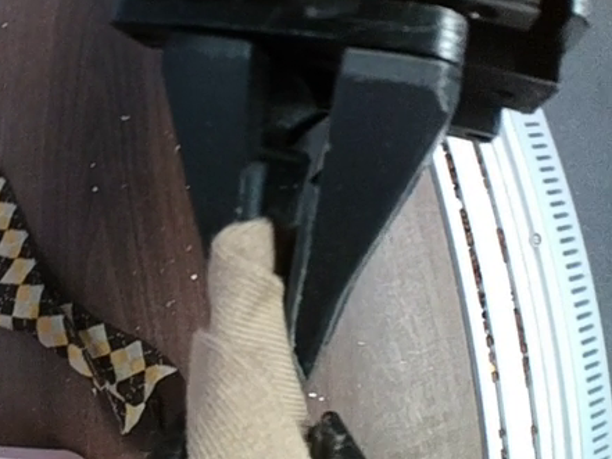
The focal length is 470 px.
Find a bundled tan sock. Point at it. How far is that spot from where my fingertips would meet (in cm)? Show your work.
Where the fingertips would meet: at (257, 432), depth ≈ 9.3 cm
Bundled tan sock: at (247, 449), depth ≈ 7.1 cm
Forward = object depth − fingertip depth = 7.1 − 9.3 = -2.2 cm
Right of the fingertips ≈ -0.2 cm
Down from the fingertips ≈ -0.9 cm
Total distance = √(forward² + right² + down²) = √((-2.2)² + (-0.2)² + (-0.9)²) = 2.4 cm
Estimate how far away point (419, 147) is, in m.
0.07
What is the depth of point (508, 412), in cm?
29.9
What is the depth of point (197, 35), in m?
0.09
